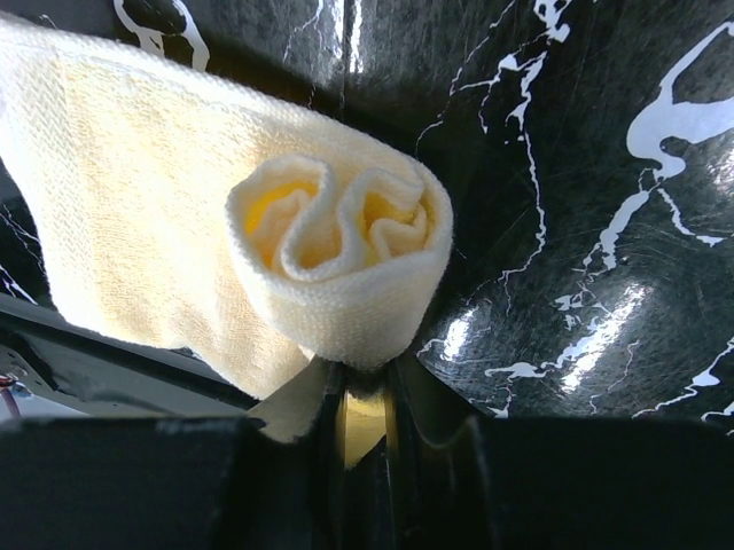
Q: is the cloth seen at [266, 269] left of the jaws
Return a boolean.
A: True
